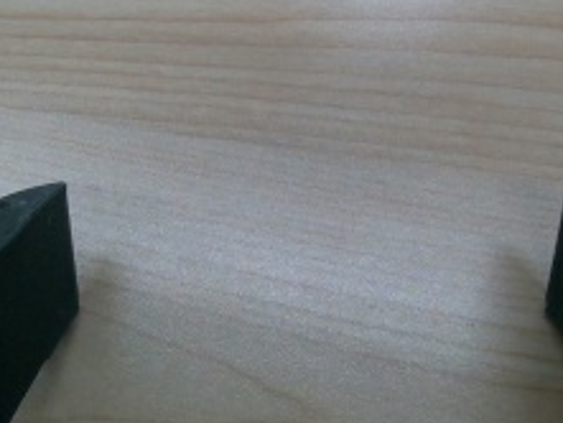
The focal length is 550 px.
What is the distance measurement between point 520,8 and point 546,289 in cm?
7.0

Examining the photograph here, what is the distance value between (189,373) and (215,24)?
7.9 cm

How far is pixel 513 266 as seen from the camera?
10.6cm

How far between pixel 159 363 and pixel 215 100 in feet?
0.183

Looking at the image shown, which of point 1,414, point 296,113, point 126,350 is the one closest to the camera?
point 1,414

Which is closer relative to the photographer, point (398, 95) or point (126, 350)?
point (126, 350)

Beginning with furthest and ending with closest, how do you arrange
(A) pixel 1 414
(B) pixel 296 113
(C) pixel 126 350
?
1. (B) pixel 296 113
2. (C) pixel 126 350
3. (A) pixel 1 414

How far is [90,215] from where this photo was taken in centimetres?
10.8

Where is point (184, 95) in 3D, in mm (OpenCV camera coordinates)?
(-21, -26, 120)

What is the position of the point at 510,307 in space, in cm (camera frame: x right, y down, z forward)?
(4.2, 1.7, 10.3)

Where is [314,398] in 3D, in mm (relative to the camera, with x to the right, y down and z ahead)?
(6, 32, 96)

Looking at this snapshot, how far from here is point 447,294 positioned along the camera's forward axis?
4.09 inches

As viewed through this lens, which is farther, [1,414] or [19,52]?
[19,52]

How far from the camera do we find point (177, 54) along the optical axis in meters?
0.125

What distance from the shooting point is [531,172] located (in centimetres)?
11.5

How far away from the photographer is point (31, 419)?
93 millimetres

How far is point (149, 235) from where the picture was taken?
10.7cm

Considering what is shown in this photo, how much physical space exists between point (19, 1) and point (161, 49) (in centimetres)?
4.0

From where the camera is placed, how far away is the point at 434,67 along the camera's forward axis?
0.125 meters

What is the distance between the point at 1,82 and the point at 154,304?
0.063 m

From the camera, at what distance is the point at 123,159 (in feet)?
0.372

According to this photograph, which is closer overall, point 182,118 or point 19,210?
point 19,210
